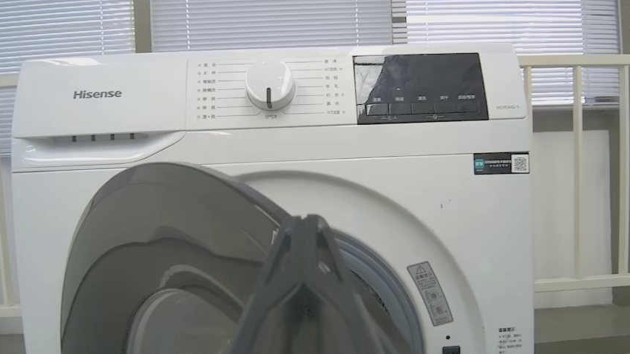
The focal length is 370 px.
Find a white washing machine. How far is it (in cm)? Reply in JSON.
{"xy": [370, 136], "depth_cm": 40.0}
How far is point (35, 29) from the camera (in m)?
1.18
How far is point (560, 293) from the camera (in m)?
1.41
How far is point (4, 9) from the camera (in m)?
1.17
